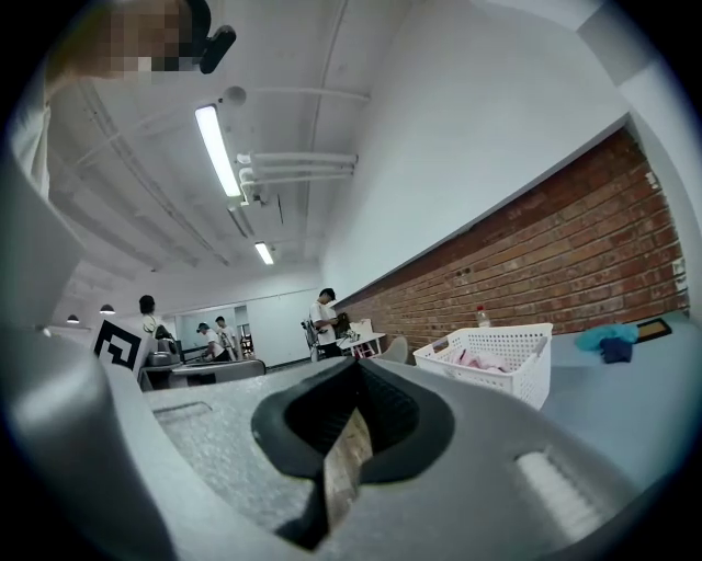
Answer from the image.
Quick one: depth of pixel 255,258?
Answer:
approximately 14.5 ft
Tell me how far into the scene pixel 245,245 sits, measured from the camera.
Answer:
approximately 12.1 ft
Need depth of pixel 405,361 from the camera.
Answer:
approximately 4.2 ft
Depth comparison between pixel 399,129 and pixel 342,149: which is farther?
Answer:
pixel 342,149
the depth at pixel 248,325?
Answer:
approximately 12.6 ft
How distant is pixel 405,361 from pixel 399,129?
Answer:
approximately 6.1 ft
